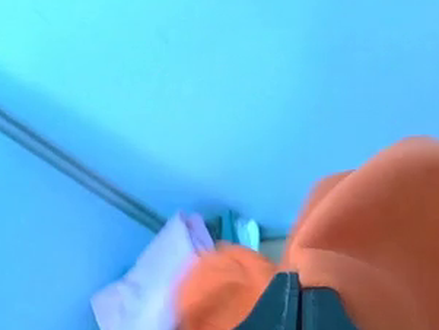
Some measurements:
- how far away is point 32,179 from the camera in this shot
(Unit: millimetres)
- ~977 mm.
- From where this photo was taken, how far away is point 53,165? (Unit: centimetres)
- ~100.0 cm.
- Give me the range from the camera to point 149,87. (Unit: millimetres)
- ~754 mm.
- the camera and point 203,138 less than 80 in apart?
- Yes.
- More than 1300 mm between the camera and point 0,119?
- No.
